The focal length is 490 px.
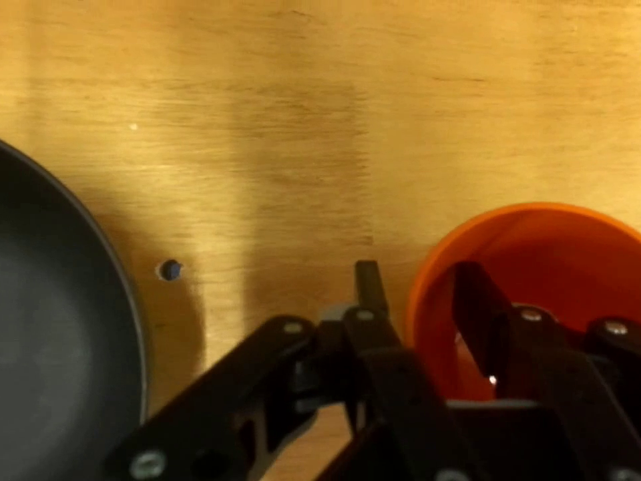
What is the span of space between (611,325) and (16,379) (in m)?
0.220

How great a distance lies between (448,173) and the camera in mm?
230

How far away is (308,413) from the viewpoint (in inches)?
4.75

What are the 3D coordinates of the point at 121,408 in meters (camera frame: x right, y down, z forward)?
(-0.077, 0.065, 0.190)

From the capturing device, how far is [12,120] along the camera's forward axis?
0.220 m

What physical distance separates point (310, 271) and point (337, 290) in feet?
0.050

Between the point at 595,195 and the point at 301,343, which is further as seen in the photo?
the point at 595,195

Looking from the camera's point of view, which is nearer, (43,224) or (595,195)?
(43,224)

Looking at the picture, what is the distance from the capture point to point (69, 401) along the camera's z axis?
8.16 inches

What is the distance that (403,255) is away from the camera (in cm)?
22.5

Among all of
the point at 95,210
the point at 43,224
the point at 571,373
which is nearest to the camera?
the point at 571,373

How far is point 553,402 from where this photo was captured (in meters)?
0.087

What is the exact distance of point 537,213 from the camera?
15.6 cm

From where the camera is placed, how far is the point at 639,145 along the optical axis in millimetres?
238

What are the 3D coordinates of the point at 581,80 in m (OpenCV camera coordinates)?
(0.128, -0.079, 0.239)

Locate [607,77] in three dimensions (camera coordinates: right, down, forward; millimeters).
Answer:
(142, -81, 240)

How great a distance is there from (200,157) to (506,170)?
5.65 inches

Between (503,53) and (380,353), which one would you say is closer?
(380,353)

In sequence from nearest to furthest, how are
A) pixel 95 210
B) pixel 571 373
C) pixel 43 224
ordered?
pixel 571 373, pixel 43 224, pixel 95 210

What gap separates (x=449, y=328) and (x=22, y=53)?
0.221 m

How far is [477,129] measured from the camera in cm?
23.3

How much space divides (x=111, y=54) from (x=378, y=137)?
12.7cm

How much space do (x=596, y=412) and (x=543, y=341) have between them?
3.1 cm
